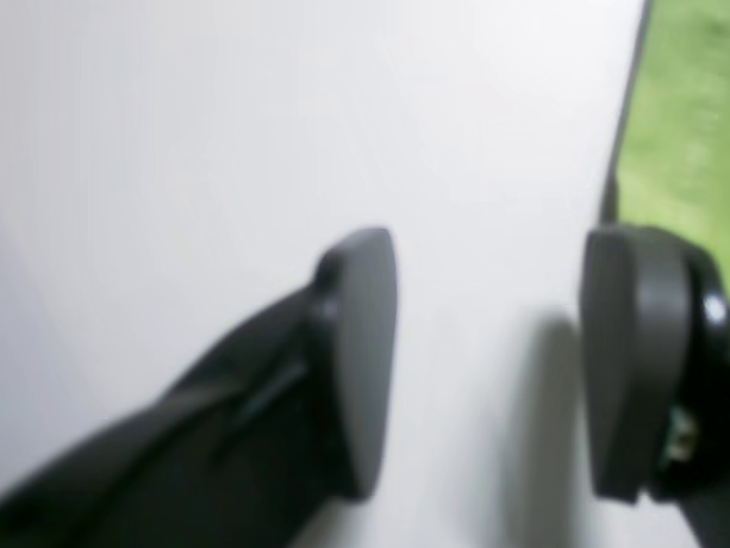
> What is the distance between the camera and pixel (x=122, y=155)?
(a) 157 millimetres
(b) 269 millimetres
(a) 157 millimetres
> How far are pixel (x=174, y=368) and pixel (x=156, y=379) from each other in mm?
5 millimetres
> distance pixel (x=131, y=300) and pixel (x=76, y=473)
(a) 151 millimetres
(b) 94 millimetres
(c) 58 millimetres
(b) 94 millimetres
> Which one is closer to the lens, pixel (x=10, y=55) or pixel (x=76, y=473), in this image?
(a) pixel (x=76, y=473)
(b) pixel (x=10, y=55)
(a) pixel (x=76, y=473)
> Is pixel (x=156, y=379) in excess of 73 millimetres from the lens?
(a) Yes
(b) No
(a) Yes
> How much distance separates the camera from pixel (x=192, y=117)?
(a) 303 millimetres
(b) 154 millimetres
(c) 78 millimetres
(b) 154 millimetres
